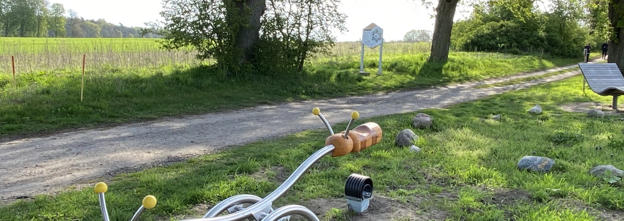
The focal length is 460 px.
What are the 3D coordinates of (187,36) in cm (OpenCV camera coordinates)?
(-295, -176, 1104)

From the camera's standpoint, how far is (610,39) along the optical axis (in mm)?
14139

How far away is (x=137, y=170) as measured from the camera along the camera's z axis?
15.4 feet

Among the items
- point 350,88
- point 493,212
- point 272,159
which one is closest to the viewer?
point 493,212

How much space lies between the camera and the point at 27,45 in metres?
24.8

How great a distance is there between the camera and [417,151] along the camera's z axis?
516 cm

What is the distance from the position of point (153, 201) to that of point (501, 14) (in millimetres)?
38183

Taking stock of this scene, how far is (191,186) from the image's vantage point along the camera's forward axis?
13.1 ft

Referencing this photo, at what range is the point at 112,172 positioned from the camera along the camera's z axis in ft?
15.1

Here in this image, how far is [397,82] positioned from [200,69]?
6.10 metres

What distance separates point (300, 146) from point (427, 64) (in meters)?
12.8

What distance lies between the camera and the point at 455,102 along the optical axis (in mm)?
10763

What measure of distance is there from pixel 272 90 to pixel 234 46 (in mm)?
1549

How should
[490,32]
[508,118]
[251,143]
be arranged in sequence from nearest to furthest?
[251,143] → [508,118] → [490,32]

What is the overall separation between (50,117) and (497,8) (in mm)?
34187

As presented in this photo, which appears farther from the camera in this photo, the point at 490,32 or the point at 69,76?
the point at 490,32

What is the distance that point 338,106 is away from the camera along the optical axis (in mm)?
10014

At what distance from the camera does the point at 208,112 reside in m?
8.71

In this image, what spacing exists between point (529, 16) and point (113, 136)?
19024mm

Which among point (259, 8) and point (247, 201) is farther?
point (259, 8)

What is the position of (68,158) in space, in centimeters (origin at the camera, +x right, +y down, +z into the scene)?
(-270, 53, 519)

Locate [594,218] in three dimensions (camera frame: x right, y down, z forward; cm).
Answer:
(196, 75, 318)
